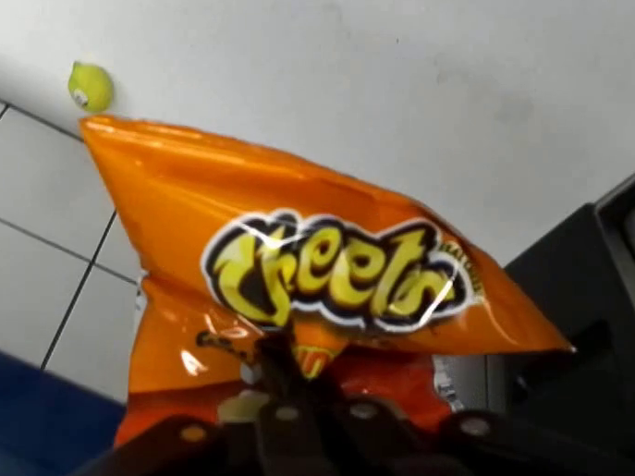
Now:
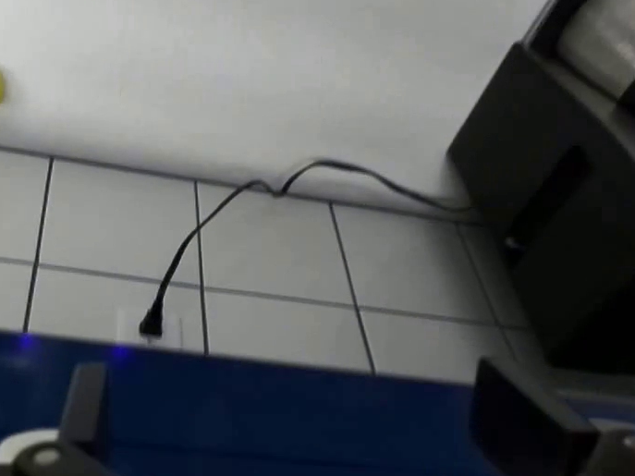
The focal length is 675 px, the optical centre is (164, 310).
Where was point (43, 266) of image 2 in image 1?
[98, 266]
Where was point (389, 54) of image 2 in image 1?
[467, 177]
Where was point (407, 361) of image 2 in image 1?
hidden
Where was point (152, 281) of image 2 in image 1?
hidden
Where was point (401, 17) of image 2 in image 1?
[489, 148]
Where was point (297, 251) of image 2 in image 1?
hidden
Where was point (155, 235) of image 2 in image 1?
hidden
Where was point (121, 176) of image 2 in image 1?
hidden
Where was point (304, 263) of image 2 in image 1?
hidden
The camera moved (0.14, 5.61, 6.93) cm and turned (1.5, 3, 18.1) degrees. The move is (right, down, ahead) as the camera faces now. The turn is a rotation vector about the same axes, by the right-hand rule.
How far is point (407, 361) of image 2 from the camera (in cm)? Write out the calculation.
Match in image 1: hidden, so can't triangulate
Depth by eye ≈ 81.2 cm
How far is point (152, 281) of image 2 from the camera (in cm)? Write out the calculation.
Match in image 1: hidden, so can't triangulate
Depth by eye ≈ 81.2 cm
